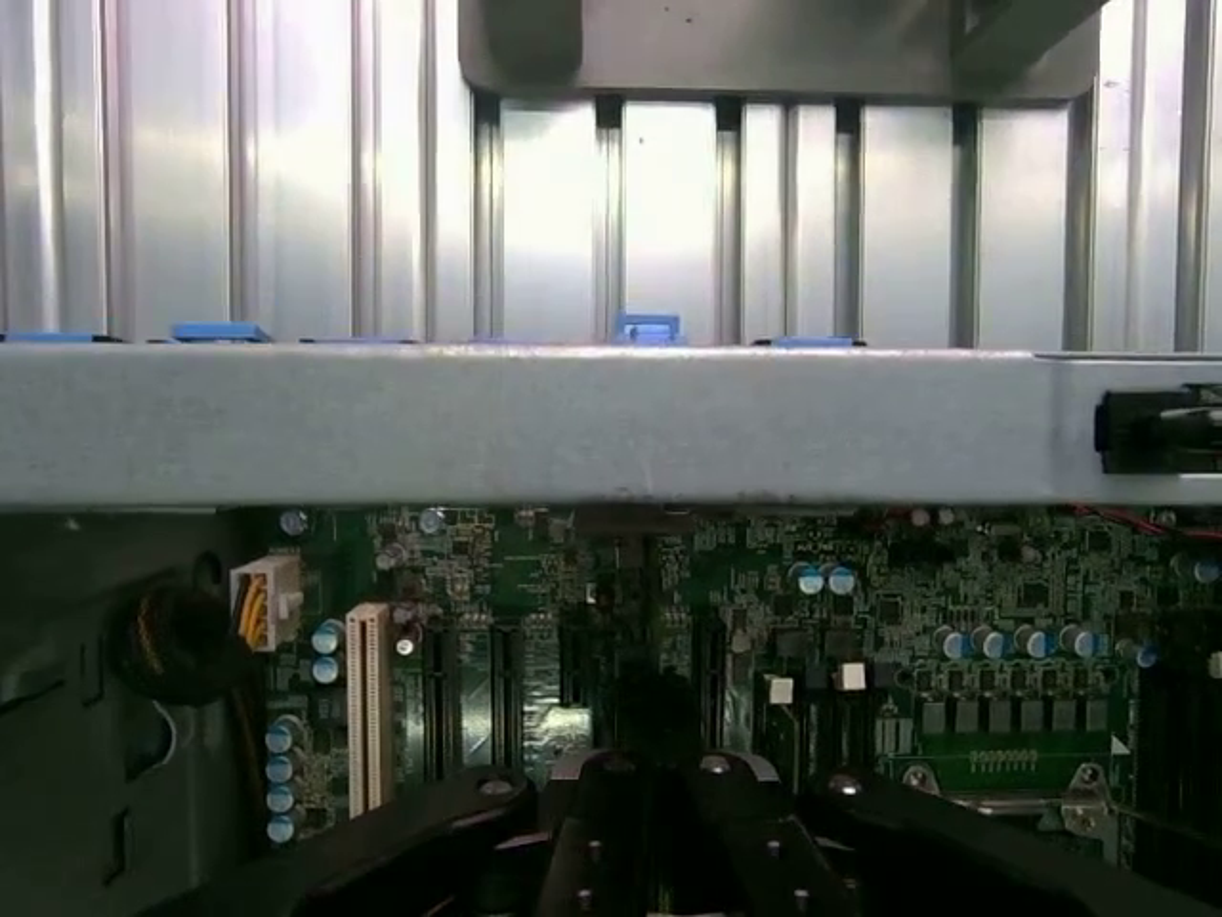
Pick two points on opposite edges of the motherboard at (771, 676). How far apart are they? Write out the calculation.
True size ≈ 27.2 cm
Edge pixels: (266, 665), (1137, 685)
Size in the image = √((1137 − 266)² + (685 − 665)²) = 871 px
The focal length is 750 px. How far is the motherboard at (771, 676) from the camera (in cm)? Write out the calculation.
Depth = focal length × true size / size in the image = 750 × 27.2 / 871 = 23.4 cm
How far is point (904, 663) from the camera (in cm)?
23.4
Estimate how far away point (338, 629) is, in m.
0.224
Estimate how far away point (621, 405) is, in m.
0.078
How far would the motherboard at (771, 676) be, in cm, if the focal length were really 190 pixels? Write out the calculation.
Depth = focal length × true size / size in the image = 190 × 27.2 / 871 = 5.9 cm
